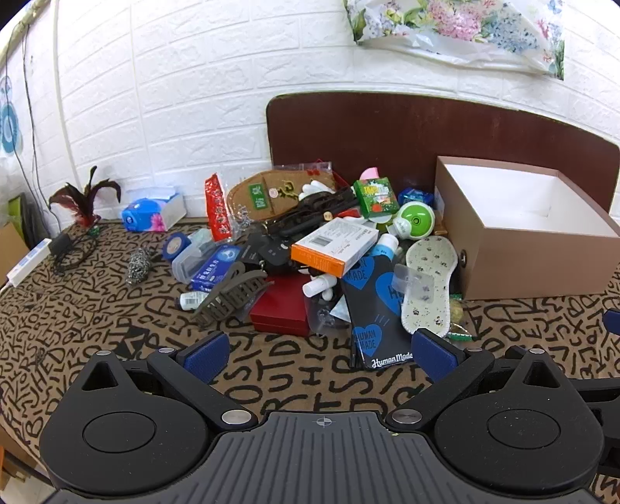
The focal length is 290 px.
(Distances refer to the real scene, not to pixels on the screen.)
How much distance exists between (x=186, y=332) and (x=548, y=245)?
1.581ft

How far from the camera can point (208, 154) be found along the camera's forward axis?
0.57 m

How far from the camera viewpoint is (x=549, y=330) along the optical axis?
0.972ft

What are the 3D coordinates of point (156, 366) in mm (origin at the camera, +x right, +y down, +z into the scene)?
(-54, 33, 79)

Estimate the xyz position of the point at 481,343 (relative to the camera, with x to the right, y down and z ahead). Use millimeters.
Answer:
(192, 96, 302)

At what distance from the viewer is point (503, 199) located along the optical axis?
0.52 metres

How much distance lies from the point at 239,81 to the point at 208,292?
411 mm

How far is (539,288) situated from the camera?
33.4cm

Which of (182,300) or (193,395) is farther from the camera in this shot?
(182,300)

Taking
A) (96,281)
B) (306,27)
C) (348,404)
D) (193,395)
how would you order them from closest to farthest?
1. (193,395)
2. (348,404)
3. (306,27)
4. (96,281)

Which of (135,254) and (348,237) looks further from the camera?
(135,254)

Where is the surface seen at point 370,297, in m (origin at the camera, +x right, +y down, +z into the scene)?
(0.056, 0.038, 0.327)

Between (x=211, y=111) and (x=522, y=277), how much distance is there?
634 mm

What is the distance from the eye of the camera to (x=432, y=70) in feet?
1.40

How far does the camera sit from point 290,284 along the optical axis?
36.6 cm

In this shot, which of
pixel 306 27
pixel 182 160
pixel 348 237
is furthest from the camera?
pixel 182 160

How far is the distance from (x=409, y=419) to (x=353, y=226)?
338 millimetres

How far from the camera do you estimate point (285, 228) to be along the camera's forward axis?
392 millimetres

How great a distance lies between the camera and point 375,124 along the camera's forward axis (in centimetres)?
49.0

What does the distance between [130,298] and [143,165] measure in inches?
14.88

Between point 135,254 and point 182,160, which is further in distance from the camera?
point 182,160

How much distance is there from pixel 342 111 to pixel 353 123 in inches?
1.23

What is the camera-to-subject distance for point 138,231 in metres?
0.59
